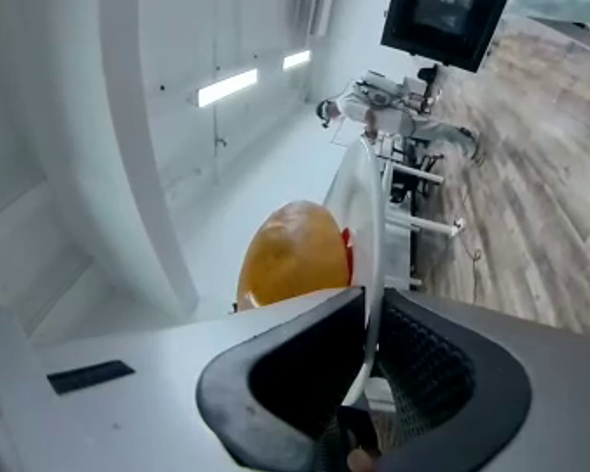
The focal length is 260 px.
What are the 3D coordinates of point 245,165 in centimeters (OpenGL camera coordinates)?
(-79.2, 104.9, -407.4)

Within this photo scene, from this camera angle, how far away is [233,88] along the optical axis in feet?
9.90

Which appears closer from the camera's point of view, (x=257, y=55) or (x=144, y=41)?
(x=144, y=41)

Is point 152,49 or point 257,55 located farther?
point 257,55

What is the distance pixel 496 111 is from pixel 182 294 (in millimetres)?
3068

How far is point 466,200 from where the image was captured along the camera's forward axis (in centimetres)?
203.1

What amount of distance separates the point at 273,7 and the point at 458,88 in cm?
340.6

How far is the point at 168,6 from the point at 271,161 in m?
2.57

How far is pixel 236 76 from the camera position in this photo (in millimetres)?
2963

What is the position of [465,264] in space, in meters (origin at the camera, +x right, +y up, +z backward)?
(1.324, -0.305, -1.871)

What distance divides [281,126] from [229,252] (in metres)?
2.79

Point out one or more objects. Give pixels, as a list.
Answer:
- bun (290, 254)

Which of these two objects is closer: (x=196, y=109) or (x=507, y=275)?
(x=507, y=275)

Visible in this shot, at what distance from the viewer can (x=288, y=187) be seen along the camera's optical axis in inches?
148.48

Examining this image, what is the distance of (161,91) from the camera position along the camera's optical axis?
265.5cm

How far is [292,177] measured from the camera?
3.91 m

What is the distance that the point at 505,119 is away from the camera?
1.43m

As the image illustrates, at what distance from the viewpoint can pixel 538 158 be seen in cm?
102.6
